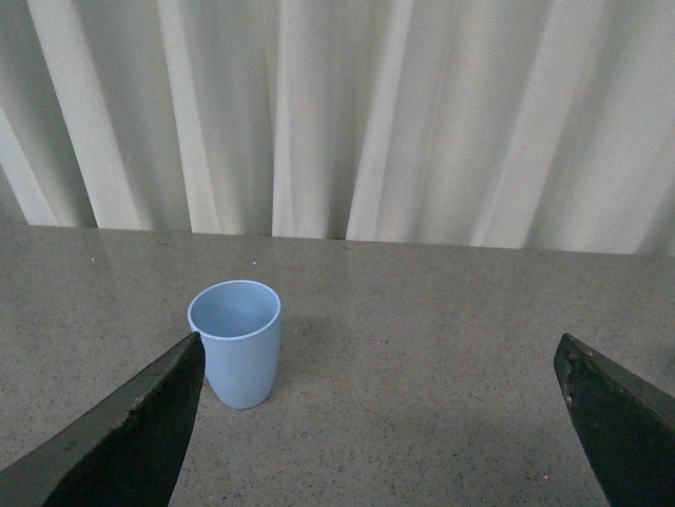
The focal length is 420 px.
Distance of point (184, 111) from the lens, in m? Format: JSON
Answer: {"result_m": 0.563}
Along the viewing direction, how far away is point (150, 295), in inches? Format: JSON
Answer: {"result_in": 21.5}
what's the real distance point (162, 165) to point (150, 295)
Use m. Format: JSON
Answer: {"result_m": 0.221}
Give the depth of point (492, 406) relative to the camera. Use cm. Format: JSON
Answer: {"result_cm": 40.8}
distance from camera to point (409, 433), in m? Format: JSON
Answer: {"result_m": 0.379}
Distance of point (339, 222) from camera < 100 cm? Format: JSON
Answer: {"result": true}
